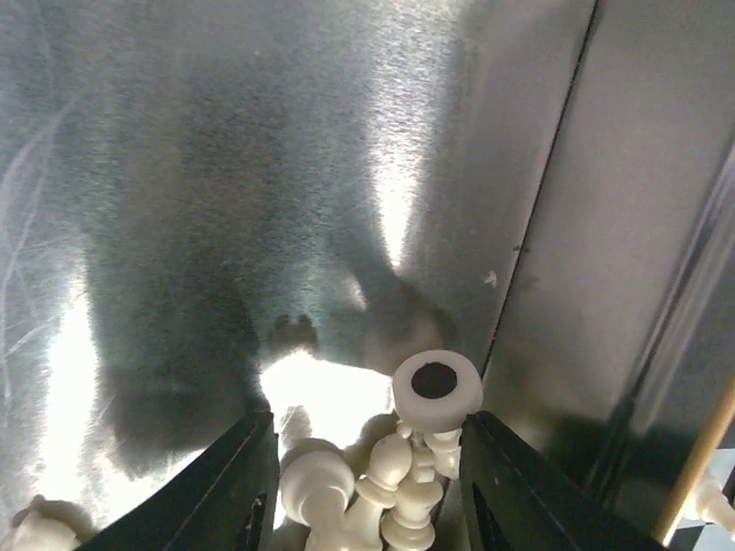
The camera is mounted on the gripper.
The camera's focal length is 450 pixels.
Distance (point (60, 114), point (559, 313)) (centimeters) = 9.8
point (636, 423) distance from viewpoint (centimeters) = 7.4
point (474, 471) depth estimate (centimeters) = 9.0
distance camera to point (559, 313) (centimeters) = 9.3
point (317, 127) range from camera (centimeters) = 8.4
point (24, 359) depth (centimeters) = 8.0
